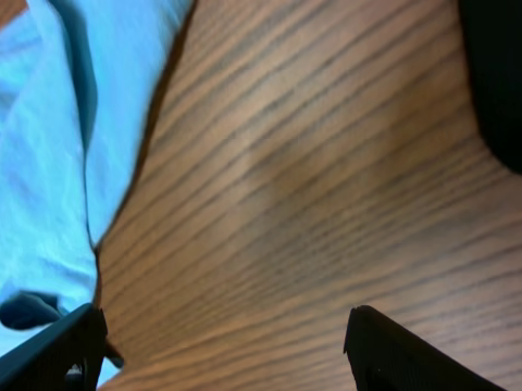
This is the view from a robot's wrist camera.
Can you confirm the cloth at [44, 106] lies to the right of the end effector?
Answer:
No.
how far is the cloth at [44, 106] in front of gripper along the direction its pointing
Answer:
12.1 cm.
